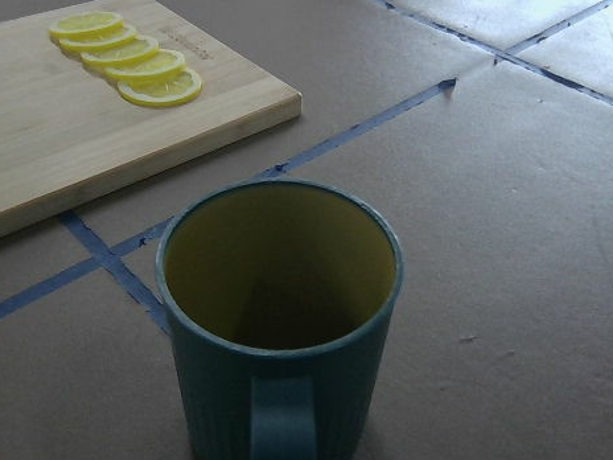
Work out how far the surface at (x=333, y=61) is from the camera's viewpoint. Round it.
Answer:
Approx. 0.52 meters
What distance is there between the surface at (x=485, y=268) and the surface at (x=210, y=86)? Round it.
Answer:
Approx. 0.24 meters
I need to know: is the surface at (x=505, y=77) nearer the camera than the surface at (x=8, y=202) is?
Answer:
No
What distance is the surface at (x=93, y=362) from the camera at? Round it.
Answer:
Approx. 0.28 meters
